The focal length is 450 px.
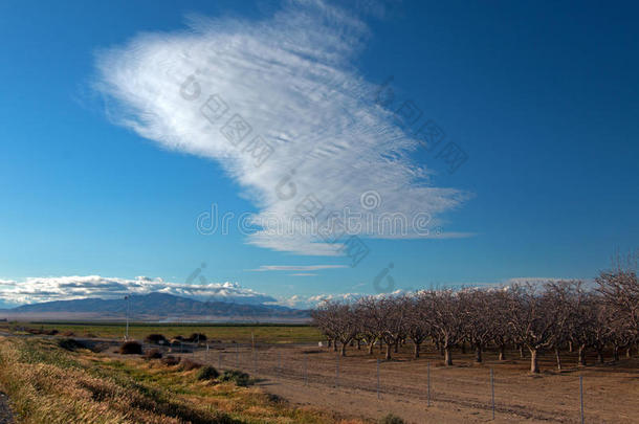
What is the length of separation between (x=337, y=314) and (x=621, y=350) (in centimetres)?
3626

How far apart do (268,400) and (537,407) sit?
14.8 m

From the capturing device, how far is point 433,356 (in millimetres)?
55500

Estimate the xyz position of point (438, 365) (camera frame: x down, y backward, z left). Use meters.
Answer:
(15.66, -45.66, -12.09)

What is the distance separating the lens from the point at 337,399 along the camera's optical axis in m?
27.5

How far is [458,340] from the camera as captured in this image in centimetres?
4638

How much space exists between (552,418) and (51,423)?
21.9m

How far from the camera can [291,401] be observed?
26656 millimetres

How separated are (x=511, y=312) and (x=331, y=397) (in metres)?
20.0

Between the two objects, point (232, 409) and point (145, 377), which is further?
point (145, 377)

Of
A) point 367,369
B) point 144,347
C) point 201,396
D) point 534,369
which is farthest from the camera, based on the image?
point 144,347

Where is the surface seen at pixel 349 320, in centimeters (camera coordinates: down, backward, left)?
(1505, -6200, -412)

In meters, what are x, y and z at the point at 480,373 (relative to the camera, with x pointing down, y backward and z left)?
(14.14, -39.34, -14.10)

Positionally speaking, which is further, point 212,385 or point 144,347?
point 144,347

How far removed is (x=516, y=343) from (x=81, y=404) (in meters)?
45.0

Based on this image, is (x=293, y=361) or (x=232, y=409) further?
(x=293, y=361)

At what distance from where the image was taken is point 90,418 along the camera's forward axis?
346 inches

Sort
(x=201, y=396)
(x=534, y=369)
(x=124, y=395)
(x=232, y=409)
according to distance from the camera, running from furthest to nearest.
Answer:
1. (x=534, y=369)
2. (x=201, y=396)
3. (x=232, y=409)
4. (x=124, y=395)

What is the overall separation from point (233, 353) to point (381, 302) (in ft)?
75.3

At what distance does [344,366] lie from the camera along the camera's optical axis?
1871 inches

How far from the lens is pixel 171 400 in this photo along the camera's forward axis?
16141 mm

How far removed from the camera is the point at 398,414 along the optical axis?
2289 cm

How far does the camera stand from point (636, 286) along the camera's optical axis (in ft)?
91.8
